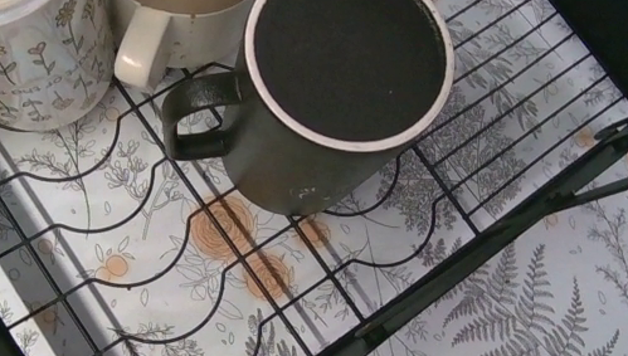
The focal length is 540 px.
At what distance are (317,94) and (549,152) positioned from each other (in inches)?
9.44

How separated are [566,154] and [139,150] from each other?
0.933ft

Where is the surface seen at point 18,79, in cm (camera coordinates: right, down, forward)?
(-12.9, -4.3, 22.4)

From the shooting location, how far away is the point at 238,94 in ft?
0.716

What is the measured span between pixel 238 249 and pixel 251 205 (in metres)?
0.038

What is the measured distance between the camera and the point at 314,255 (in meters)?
0.303

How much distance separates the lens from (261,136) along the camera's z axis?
22.1cm

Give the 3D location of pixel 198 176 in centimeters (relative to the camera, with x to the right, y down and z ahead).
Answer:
(-7.1, -0.1, 32.5)

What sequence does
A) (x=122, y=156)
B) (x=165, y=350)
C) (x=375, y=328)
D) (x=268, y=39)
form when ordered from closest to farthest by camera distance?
(x=268, y=39), (x=375, y=328), (x=165, y=350), (x=122, y=156)

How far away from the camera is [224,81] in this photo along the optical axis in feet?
0.713

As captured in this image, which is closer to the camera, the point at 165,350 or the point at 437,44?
the point at 437,44

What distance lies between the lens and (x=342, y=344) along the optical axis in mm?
285

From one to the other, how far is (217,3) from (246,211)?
0.123 meters

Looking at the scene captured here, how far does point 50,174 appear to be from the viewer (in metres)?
0.302

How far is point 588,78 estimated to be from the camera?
404mm

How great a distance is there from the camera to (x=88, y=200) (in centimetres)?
30.3

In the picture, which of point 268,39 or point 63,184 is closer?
point 268,39

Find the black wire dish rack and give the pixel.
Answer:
(405, 298)
